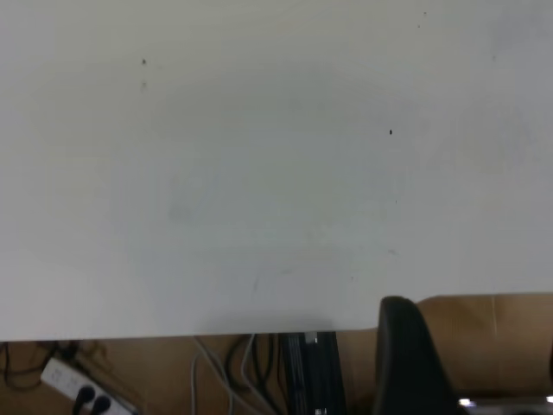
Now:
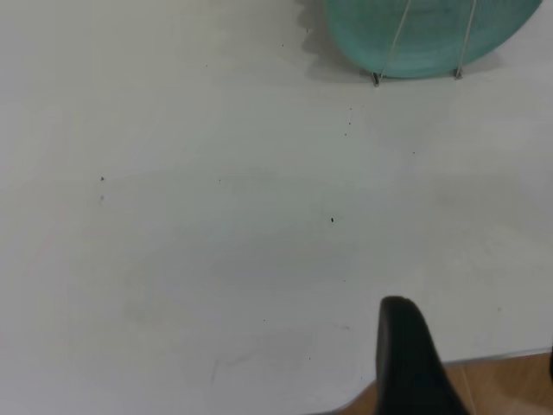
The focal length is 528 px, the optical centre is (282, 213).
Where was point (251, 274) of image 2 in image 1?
[297, 189]
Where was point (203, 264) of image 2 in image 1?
[247, 174]
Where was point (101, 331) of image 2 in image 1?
[142, 236]
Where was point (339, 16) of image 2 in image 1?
out of view
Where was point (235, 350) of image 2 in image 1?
[277, 268]
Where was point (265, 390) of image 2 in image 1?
[305, 309]
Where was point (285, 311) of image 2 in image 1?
[331, 232]
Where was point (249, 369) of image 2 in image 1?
[290, 288]
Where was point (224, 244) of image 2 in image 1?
[270, 153]
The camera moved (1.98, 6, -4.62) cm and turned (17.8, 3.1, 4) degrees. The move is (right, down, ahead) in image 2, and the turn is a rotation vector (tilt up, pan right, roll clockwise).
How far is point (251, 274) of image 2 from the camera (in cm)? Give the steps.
Match in image 1: (297, 189)
Lens distortion: small
Corrected for the turn = (297, 189) rotated by (-17.8, -3.1, -4) degrees = (272, 356)
Parallax in y = 356 - 274 = 82 px
Pixels from centre = 356 - 213 = 143 px
Depth = (focal length * move down - pixels from centre * move ahead) / parallax = (528 * 6 - 143 * (-4.62)) / 82 = (3168 - (-660.66)) / 82 = 3828.66 / 82 = 46.7 cm
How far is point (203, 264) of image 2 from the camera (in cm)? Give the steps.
Match in image 1: (247, 174)
Lens distortion: small
Corrected for the turn = (247, 174) rotated by (-17.8, -3.1, -4) degrees = (220, 344)
Parallax in y = 344 - 264 = 80 px
Pixels from centre = 344 - 213 = 131 px
Depth = (focal length * move down - pixels from centre * move ahead) / parallax = (528 * 6 - 131 * (-4.62)) / 80 = (3168 - (-605.22)) / 80 = 3773.22 / 80 = 47.2 cm
